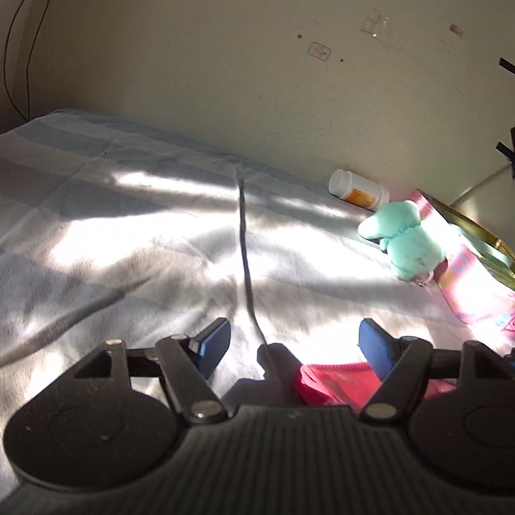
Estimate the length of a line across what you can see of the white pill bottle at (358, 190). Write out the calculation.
True size ≈ 5.3 cm
Endpoints: (352, 205), (364, 177)
Apparent size = √((364 - 352)² + (205 - 177)²) = 30 px
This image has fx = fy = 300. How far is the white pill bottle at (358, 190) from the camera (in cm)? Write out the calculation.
Depth = focal length · true size / apparent size = 300 · 5.3 / 30 = 53.0 cm
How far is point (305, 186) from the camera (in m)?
0.477
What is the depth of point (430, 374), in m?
0.083
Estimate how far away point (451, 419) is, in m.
0.050
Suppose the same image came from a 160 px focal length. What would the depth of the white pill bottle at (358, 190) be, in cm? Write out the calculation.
Depth = focal length · true size / apparent size = 160 · 5.3 / 30 = 28.3 cm
